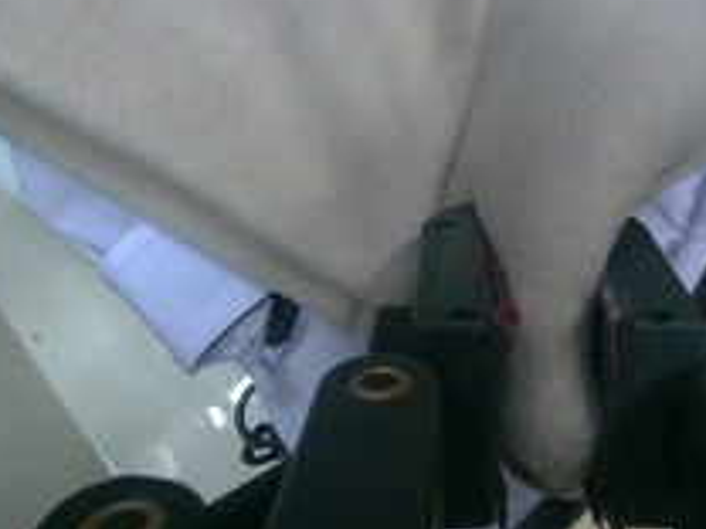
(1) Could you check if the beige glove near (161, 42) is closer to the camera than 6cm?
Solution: Nope.
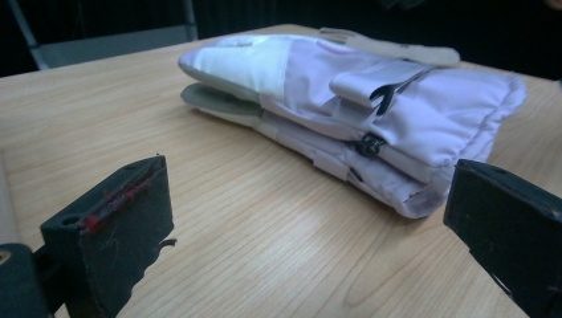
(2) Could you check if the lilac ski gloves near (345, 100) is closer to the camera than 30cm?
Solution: Yep.
